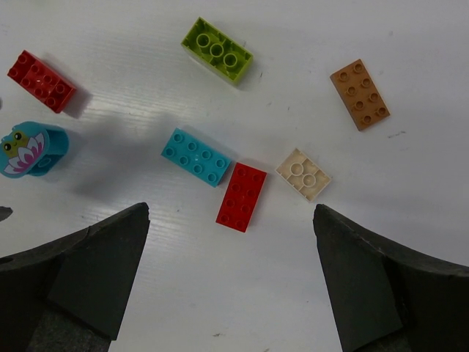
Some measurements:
Question: If only the right half of the picture were kept, would the red studded plastic brick located at (47, 86) be cropped out?
Answer: yes

Question: The arm must reach the red studded plastic brick located at (47, 86), starting from the blue brick located at (198, 158); which direction across the image is that, right or left?
Answer: left

